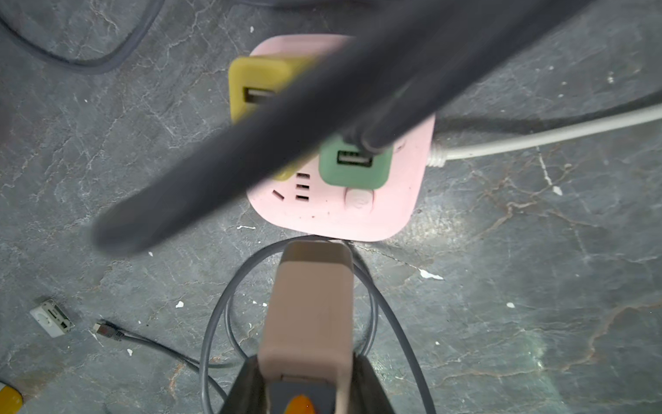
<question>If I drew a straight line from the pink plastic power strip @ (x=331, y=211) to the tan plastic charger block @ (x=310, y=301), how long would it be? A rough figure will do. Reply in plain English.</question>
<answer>The distance is about 8 cm.</answer>
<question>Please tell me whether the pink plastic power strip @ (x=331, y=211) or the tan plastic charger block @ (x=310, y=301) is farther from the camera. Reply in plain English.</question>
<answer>The pink plastic power strip is farther.</answer>
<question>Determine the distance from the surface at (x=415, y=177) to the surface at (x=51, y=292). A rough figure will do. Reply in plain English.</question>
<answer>About 39 cm, straight-line.</answer>
